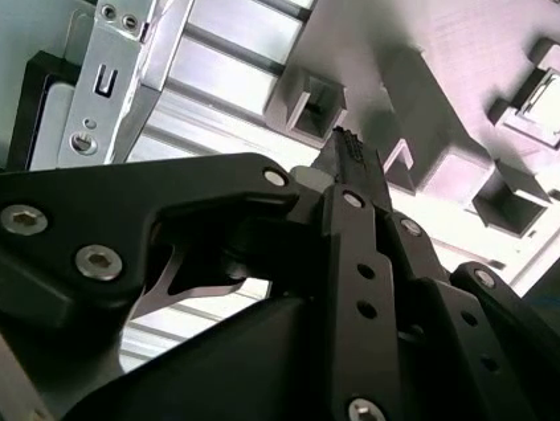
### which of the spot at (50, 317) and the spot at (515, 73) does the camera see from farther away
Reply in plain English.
Between the spot at (50, 317) and the spot at (515, 73), the more distant from the lens is the spot at (515, 73).

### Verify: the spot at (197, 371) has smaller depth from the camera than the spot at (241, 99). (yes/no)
yes

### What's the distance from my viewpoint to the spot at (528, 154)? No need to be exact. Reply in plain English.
From where the picture was taken, the spot at (528, 154) is about 15 inches away.

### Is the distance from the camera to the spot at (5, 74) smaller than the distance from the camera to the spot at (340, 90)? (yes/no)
yes

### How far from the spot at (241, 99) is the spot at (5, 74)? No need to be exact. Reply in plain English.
The Euclidean distance from the spot at (5, 74) to the spot at (241, 99) measures 7 inches.

